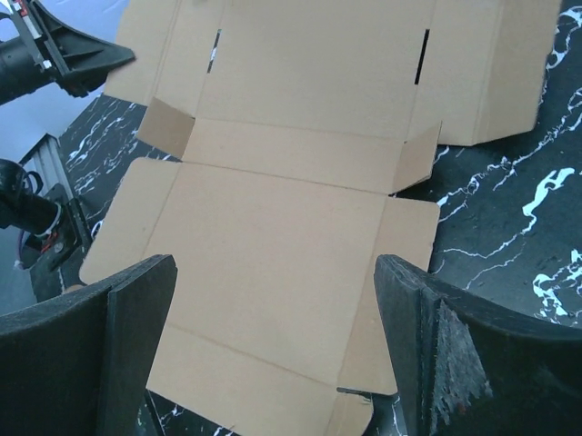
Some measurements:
straight-line distance the spot at [112, 106] to the spot at [31, 410] (m): 0.78
Distance (the spot at [268, 73], the spot at [524, 107]) (m): 0.27
the spot at [148, 423] / the spot at [405, 14] distance (m): 0.50
the spot at [31, 410] depth (m): 0.07
camera-to-spot at [405, 14] distance (m): 0.37
foreground pick, the spot at [148, 423] vs the spot at [268, 73]: spot at [148, 423]
the spot at [250, 269] z distance from camera (m): 0.36
